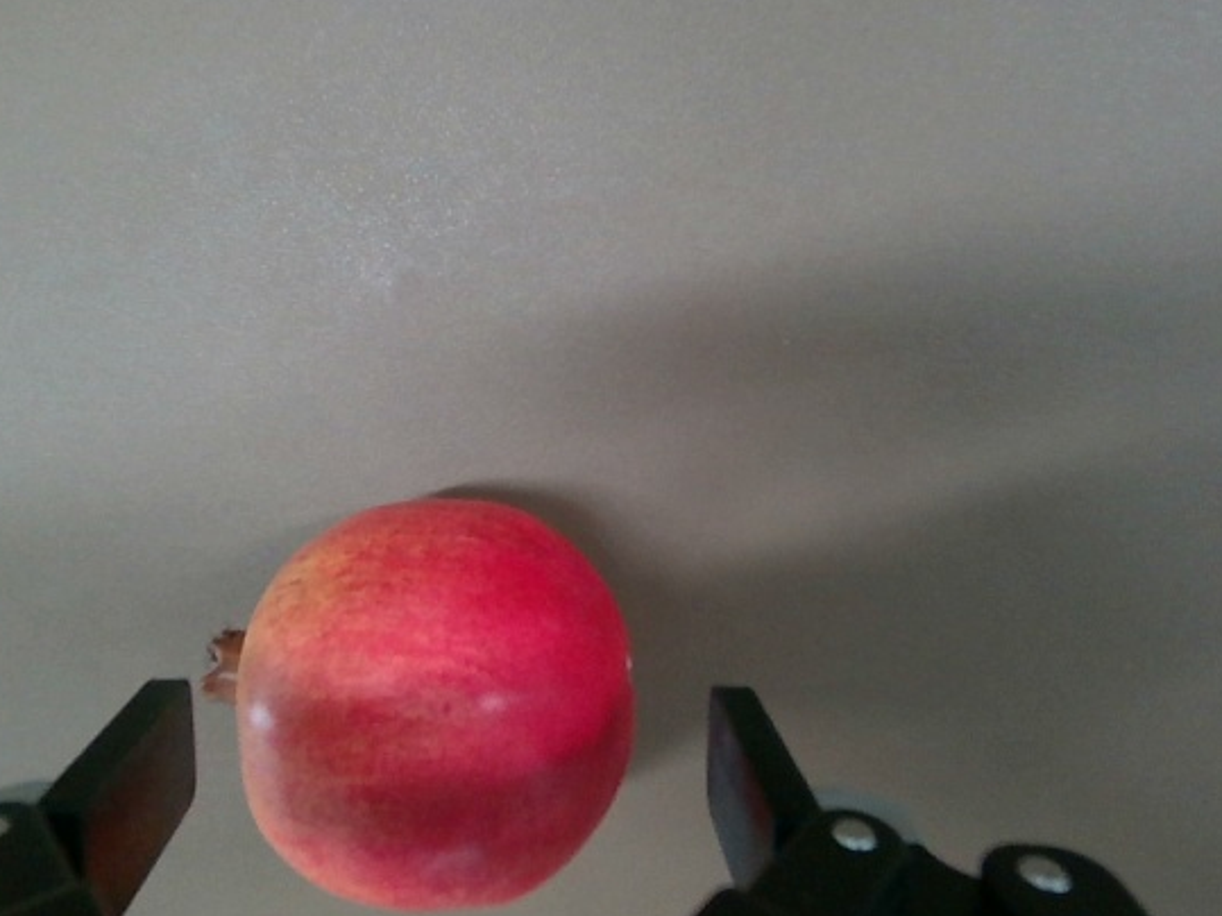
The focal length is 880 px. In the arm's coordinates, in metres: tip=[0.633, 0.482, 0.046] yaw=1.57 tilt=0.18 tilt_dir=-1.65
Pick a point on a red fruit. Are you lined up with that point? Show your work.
Red fruit: pixel (436, 665)
Going straight down, the gripper lands at: (458, 706)
Error right in the image ≈ 0.000 m
Error up in the image ≈ 0.016 m
Image right, in the arm's axes = (cos(yaw), sin(yaw)) = (cos(1.57), sin(1.57)) = (0.001, 1.000)
Image up, in the arm's axes = (-sin(yaw), cos(yaw)) = (-1.000, 0.001)
Move = error right · image right + error up · image up = 0.000 · (0.001, 1.000) + 0.016 · (-1.000, 0.001) = (-0.016, 0.000) m
Goal = tip + move = (0.633, 0.482) + (-0.016, 0.000) = (0.617, 0.482) m
Length of the move = √((-0.016)² + 0.000²) = 0.016 m
Lined up (within 0.02 m)? 0.016 < 0.02, so yes
